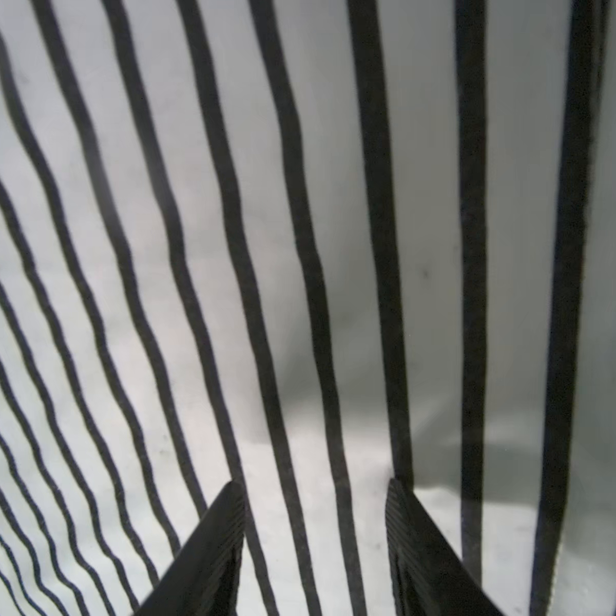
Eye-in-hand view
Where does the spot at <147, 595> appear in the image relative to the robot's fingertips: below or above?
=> below
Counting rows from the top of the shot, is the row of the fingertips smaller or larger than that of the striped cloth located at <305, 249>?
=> larger
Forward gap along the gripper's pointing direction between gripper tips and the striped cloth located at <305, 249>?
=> 2.0 centimetres
